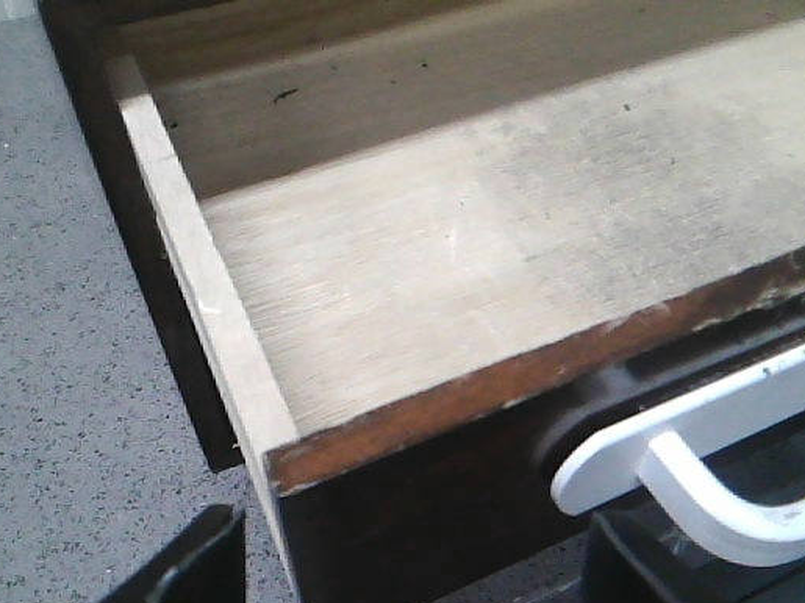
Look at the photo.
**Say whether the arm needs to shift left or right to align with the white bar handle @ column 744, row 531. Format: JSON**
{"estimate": "right"}

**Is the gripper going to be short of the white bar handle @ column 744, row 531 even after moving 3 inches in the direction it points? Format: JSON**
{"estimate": false}

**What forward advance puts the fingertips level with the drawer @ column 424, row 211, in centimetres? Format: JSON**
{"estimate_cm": 18.3}

